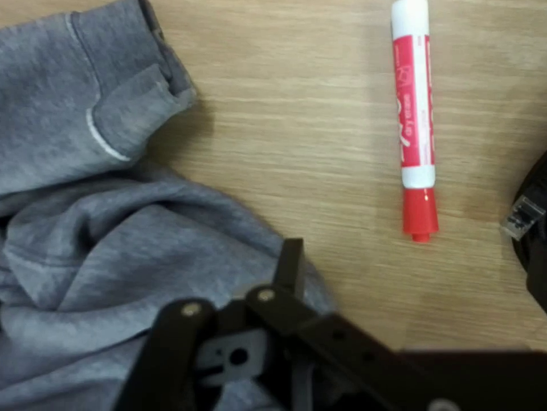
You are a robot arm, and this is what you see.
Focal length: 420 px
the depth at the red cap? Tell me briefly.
21.2 cm, roughly.
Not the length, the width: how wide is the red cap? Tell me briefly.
About 1.7 cm.
